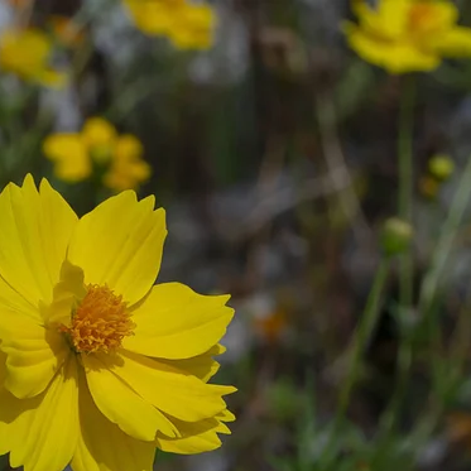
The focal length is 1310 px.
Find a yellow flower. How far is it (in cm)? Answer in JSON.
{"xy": [77, 340], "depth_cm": 20.0}
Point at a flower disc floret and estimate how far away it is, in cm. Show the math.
Pixel: (99, 322)
Edge pixels: (78, 351), (118, 294)
Size in the image = sqrt((118 - 78)^2 + (351 - 294)^2) = 70 px
Physical size: about 1.1 cm
Distance from the camera = focal length * physical size / size in the image = 1310 * 1.1 / 70 = 20.6 cm
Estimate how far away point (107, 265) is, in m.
0.207
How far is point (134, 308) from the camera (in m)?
0.209
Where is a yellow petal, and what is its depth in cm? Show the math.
Pixel: (30, 238)
Edge pixels: (30, 176), (32, 303)
Size in the image = sqrt((32 - 30)^2 + (303 - 176)^2) = 127 px
Physical size: about 1.9 cm
Distance from the camera = focal length * physical size / size in the image = 1310 * 1.9 / 127 = 19.6 cm
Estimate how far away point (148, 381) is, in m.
0.202
